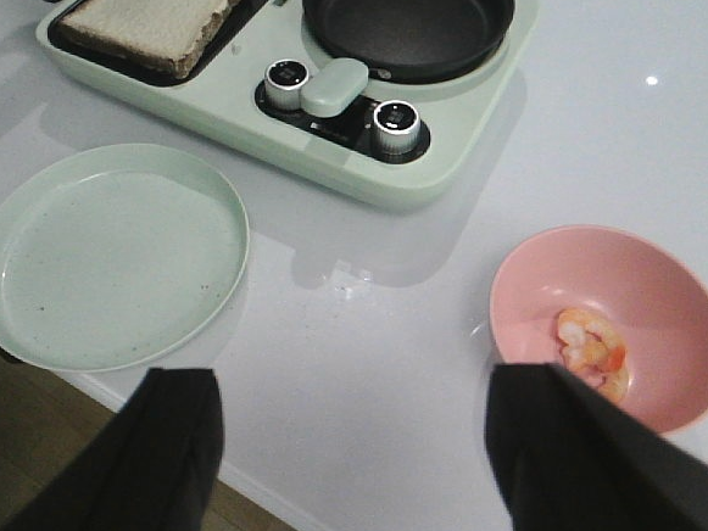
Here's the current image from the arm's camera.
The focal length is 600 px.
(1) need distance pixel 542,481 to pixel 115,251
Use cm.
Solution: Approximately 39.9 cm
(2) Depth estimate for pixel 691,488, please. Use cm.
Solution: Approximately 7.5 cm
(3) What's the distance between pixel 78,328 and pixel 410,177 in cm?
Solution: Approximately 24.2 cm
